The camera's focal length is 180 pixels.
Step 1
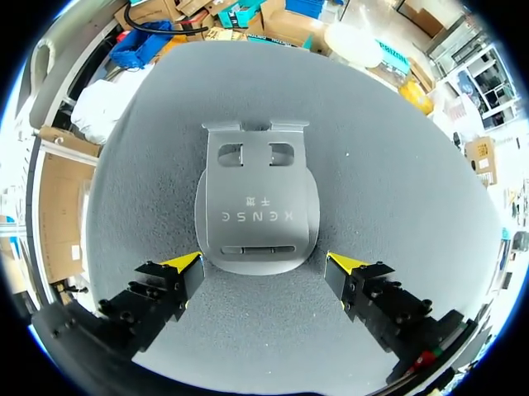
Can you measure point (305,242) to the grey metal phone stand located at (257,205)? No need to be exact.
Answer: 3 centimetres
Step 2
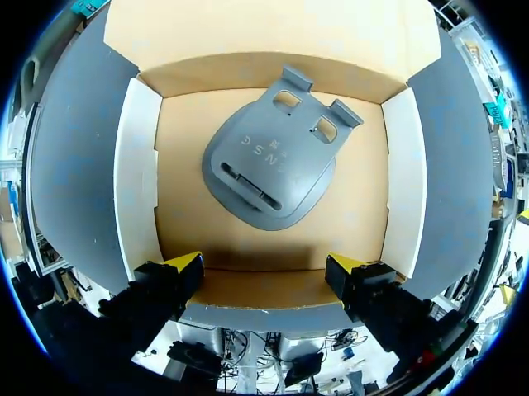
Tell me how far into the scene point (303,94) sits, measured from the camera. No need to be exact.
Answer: 9 centimetres
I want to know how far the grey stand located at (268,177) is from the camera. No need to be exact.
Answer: 9 centimetres
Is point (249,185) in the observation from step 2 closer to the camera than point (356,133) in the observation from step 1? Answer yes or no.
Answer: yes
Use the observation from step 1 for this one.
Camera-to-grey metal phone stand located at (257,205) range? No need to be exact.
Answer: 10 centimetres
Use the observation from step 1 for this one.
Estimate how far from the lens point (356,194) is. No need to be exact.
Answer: 12 centimetres
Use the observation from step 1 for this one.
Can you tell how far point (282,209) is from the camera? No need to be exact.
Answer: 10 centimetres
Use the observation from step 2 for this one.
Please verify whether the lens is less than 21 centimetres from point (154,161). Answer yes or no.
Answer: yes
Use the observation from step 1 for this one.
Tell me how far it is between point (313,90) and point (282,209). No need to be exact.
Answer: 10 centimetres
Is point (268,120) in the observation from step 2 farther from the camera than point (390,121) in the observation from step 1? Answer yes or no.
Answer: no
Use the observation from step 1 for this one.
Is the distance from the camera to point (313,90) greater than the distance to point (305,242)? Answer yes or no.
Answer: yes
